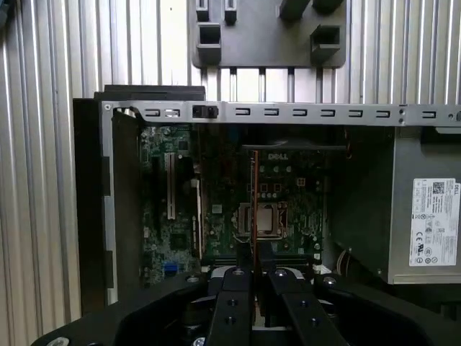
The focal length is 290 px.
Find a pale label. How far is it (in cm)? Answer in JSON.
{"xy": [425, 217], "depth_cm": 24.7}
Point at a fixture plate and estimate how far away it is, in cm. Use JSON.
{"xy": [266, 50], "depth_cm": 37.5}
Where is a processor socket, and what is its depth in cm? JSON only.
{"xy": [268, 220], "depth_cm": 38.2}
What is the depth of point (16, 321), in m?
0.403
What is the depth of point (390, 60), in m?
0.386
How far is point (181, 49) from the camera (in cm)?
37.5
